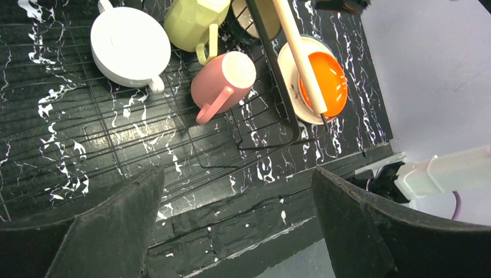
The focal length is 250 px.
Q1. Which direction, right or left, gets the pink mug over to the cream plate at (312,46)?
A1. right

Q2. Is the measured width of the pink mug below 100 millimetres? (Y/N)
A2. Y

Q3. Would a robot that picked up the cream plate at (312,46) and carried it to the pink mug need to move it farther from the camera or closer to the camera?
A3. closer

